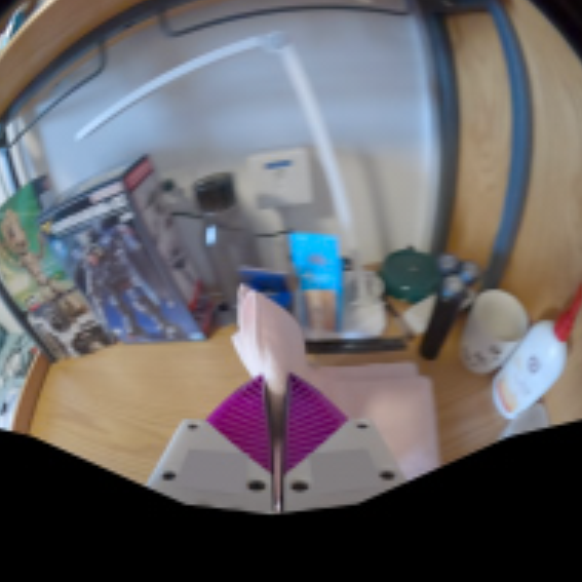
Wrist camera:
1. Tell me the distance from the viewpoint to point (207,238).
32.7cm.
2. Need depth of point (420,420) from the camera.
27.0cm.
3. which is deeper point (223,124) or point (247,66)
Point (223,124).
